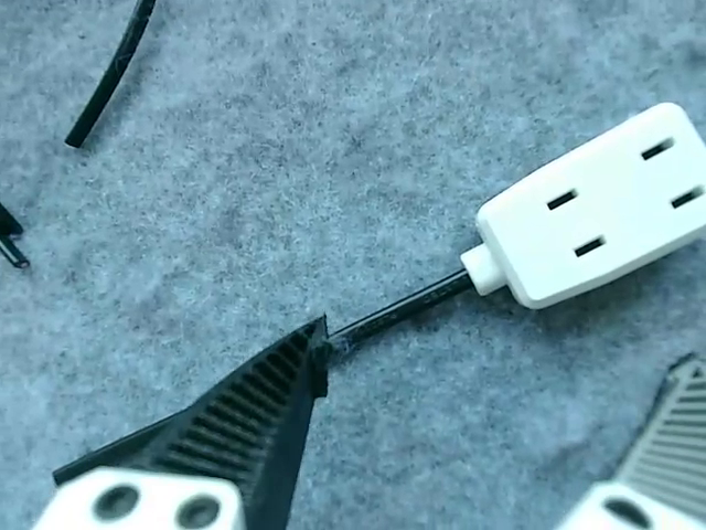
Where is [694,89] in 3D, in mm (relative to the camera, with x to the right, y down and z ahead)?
(86, -44, 124)

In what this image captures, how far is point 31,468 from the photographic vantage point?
148 mm

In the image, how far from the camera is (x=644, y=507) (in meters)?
0.070

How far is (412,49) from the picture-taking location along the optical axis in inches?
5.37

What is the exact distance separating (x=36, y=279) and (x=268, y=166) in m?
0.079

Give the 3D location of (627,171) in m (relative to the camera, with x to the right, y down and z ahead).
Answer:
(0.059, -0.020, 0.107)

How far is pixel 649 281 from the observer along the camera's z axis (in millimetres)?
123

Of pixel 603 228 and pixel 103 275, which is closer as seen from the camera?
pixel 603 228

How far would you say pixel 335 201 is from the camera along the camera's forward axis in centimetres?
13.7

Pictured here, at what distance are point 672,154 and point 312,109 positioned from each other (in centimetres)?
8.8

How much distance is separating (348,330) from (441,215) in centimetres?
4.0

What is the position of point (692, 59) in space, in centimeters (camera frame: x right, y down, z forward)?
(8.6, -5.2, 12.5)

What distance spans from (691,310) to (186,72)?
5.86 inches

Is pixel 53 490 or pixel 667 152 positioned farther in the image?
pixel 53 490

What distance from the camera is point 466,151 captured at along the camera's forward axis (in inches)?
5.22

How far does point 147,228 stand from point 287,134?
0.049 m

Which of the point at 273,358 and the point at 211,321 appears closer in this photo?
the point at 273,358

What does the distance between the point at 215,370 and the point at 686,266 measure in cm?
12.5

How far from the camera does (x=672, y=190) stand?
105 mm

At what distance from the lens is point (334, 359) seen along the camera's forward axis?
13.5 centimetres

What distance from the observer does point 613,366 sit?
4.87 inches
